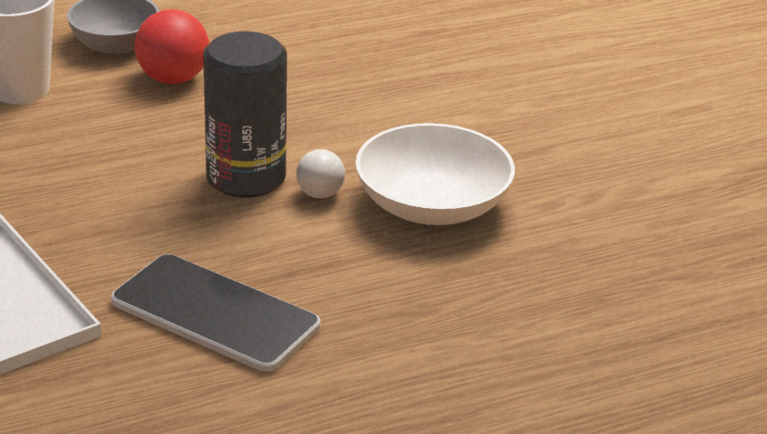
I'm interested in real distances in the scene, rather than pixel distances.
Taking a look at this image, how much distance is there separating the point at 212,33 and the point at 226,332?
1.546ft

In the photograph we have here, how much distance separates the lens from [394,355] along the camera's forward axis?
1188 mm

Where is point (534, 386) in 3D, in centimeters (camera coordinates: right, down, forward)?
(10.6, 11.9, 116.6)

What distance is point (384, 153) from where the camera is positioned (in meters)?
1.37

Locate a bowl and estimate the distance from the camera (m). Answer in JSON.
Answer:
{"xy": [434, 173], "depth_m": 1.382}

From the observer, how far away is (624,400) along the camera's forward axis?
45.54 inches

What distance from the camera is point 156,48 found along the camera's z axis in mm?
1455

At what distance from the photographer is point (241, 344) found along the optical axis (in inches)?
46.42

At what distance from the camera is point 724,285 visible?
1275 mm

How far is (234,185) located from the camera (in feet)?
4.39

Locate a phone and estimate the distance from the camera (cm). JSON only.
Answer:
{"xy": [216, 312], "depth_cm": 120.8}

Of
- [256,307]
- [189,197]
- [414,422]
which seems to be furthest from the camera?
[189,197]

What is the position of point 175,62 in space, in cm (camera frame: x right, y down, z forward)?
(-18.3, -13.6, 145.9)

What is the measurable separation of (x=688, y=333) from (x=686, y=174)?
221 millimetres

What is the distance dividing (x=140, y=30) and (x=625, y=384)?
56.6 centimetres

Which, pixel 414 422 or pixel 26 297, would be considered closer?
pixel 414 422

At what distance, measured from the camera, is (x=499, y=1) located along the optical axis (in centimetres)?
166.2

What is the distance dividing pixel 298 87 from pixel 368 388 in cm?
42.5

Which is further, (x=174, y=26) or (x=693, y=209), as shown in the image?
(x=174, y=26)
